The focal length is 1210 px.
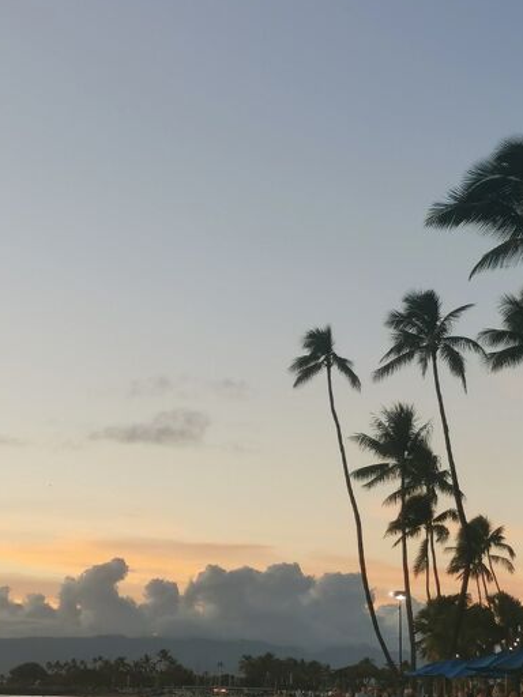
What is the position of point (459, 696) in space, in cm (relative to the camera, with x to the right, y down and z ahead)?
(677, 1188, 4101)

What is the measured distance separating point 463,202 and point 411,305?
2106 cm

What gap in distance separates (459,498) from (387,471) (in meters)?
13.3

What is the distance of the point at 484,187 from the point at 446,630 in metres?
51.0

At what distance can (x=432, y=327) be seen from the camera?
46.9 m

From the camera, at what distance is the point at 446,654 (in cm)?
6992

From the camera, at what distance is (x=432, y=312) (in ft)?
154

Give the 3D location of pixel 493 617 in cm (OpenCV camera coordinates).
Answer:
(1528, 1769, 7905)

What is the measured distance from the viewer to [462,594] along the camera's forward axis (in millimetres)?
47701

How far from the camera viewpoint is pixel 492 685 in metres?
43.3

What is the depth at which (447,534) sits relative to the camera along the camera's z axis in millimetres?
65733

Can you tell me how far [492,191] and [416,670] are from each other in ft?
59.5

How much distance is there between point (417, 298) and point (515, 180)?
21990mm

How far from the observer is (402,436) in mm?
53798

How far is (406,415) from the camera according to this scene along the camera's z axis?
5386 centimetres

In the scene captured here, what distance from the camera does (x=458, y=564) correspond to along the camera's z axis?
252ft

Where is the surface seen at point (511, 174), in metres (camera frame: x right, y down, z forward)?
(5.31, -3.69, 25.58)
